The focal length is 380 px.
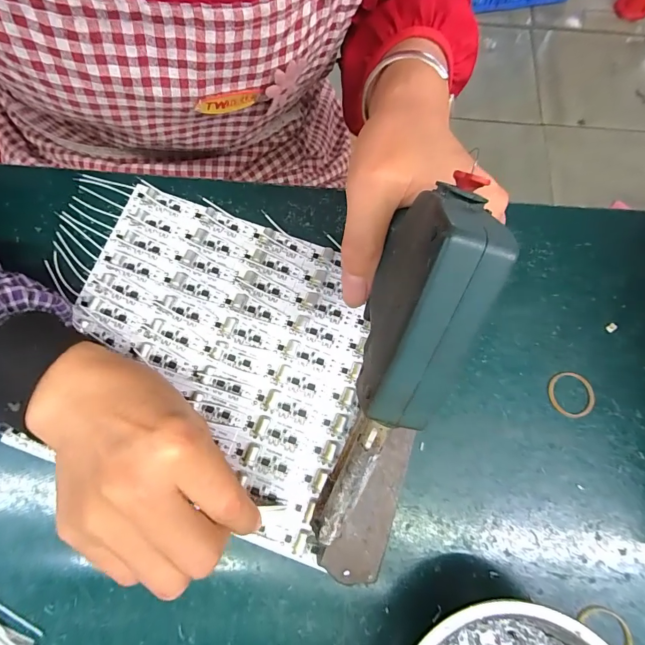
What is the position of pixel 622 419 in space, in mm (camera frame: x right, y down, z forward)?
(196, 63, 257)

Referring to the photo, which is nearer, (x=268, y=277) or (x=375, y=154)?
(x=375, y=154)

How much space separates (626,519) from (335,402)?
0.629 feet

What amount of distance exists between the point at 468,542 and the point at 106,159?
16.51 inches

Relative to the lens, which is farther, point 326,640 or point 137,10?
point 326,640

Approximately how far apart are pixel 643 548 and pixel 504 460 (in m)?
0.090

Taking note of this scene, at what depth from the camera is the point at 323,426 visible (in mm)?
248

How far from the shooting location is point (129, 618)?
0.707 ft

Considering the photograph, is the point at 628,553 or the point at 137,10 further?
the point at 628,553

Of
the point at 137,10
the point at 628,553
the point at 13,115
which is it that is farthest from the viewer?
the point at 13,115

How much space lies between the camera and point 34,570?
0.219 meters

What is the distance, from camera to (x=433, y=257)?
0.124m

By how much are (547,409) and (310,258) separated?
0.623ft

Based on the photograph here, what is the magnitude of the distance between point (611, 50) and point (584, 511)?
181.4 centimetres

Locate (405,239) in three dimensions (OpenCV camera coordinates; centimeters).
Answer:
(3.4, -3.4, 15.7)

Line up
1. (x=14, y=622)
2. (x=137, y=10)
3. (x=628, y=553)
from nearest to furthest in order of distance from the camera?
(x=137, y=10) < (x=14, y=622) < (x=628, y=553)

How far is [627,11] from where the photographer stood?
1.335 m

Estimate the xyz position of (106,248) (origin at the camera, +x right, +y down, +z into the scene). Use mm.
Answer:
(-156, -53, 266)

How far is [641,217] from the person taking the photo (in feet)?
0.990

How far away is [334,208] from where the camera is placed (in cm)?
28.6

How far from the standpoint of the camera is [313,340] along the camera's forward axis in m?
0.261

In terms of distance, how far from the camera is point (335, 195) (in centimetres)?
28.9

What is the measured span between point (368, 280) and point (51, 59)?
188 mm
